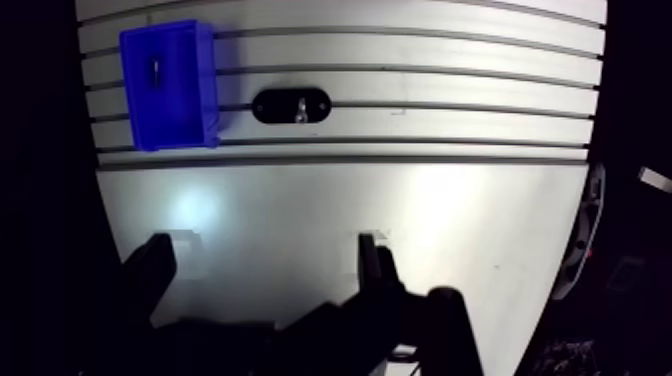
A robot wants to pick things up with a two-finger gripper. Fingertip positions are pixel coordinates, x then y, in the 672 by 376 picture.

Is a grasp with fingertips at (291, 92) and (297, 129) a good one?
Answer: Yes

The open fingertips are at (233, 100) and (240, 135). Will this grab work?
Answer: No

